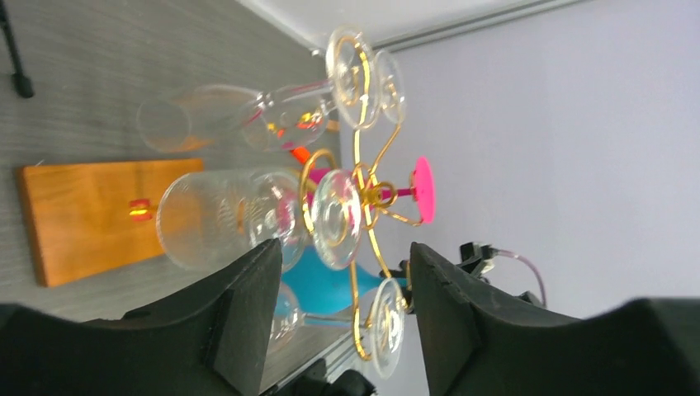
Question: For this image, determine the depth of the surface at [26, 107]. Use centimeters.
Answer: 35.5 centimeters

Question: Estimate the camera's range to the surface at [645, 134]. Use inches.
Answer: 27.5 inches

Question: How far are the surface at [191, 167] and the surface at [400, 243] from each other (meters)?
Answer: 0.580 meters

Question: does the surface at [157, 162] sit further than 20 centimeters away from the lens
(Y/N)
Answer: Y

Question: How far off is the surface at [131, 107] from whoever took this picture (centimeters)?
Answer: 45.2 centimeters

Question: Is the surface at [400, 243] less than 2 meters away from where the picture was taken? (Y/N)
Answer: Y

